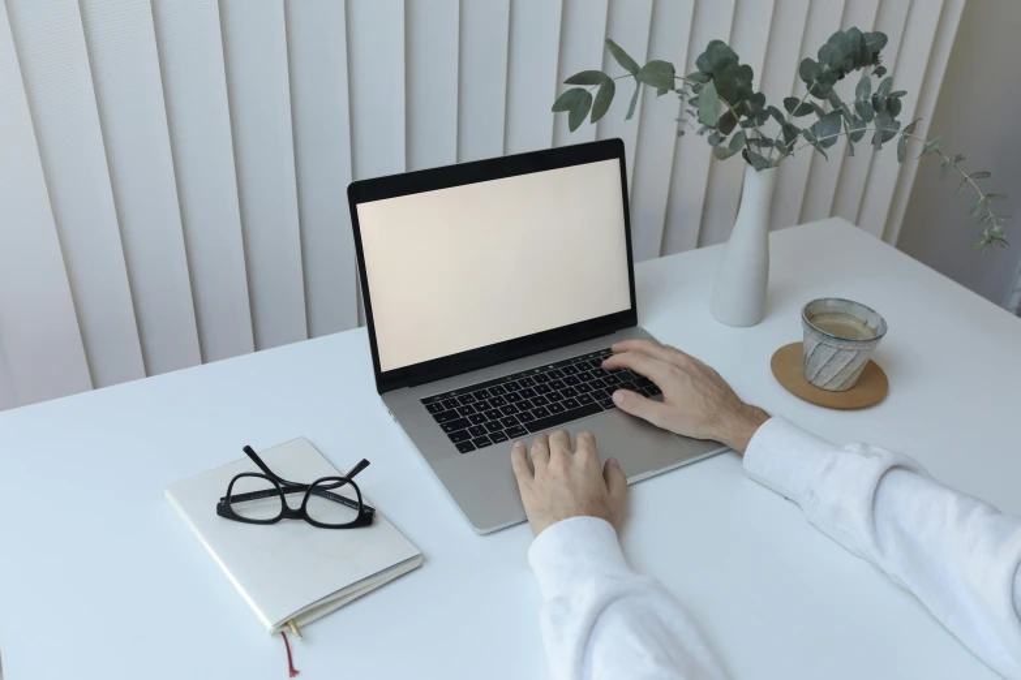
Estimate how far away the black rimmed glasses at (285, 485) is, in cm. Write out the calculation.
Edge pixels: (219, 498), (376, 516)
Real size ~ 15.2 cm
Size in pixels = sqrt((376 - 219)**2 + (516 - 498)**2) = 158 px
Focal length ~ 890 px
Depth = focal length * real size / size in pixels = 890 * 15.2 / 158 = 85.6 cm
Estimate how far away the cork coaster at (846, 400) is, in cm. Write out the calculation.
Edge pixels: (770, 365), (887, 393)
Real size ~ 14.8 cm
Size in pixels = sqrt((887 - 770)**2 + (393 - 365)**2) = 120 px
Depth = focal length * real size / size in pixels = 890 * 14.8 / 120 = 109.8 cm
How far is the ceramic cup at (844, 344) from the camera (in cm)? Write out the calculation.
Edge pixels: (844, 298), (844, 391)
Real size ~ 11.3 cm
Size in pixels = 391 - 298 = 93 px
Depth = focal length * real size / size in pixels = 890 * 11.3 / 93 = 108.1 cm
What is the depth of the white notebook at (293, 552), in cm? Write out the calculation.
Edge pixels: (166, 489), (421, 563)
Real size ~ 23.9 cm
Size in pixels = sqrt((421 - 166)**2 + (563 - 489)**2) = 266 px
Depth = focal length * real size / size in pixels = 890 * 23.9 / 266 = 80.0 cm
